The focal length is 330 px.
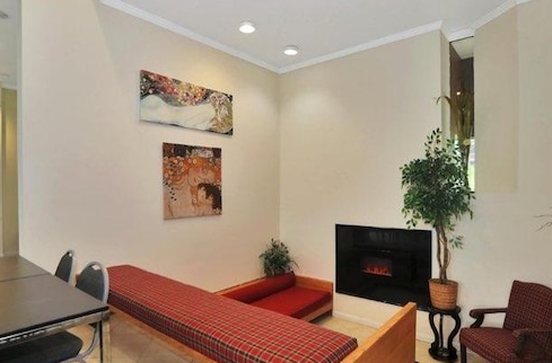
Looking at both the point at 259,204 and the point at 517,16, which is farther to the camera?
the point at 259,204

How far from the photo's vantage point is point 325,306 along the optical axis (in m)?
3.85

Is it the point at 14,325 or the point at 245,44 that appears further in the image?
the point at 245,44

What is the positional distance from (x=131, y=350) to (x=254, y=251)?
6.26ft

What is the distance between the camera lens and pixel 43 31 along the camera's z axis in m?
2.58

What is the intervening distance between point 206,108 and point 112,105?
3.30ft

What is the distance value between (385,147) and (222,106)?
191 centimetres

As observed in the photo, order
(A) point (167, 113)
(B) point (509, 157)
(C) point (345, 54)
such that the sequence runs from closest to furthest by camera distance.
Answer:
1. (B) point (509, 157)
2. (A) point (167, 113)
3. (C) point (345, 54)

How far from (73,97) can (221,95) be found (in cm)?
158

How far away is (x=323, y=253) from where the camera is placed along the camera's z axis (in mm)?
4095

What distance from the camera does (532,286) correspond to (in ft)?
8.30

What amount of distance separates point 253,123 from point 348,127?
120 cm

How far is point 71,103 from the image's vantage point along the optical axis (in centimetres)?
272

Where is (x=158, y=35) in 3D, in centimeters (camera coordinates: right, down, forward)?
(-119, -148, 331)

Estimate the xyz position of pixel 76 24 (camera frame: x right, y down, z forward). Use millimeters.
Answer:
(-1700, -1334, 2759)

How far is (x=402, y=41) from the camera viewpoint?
3515 millimetres

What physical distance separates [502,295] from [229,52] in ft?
12.2

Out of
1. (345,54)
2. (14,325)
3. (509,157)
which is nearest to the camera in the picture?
(14,325)

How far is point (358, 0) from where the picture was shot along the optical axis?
9.72ft

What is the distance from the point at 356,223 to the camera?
151 inches

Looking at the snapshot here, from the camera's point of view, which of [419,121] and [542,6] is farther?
[419,121]

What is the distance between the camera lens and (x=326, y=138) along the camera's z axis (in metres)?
4.10

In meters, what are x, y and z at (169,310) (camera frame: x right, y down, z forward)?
(-0.69, 0.84, 2.07)
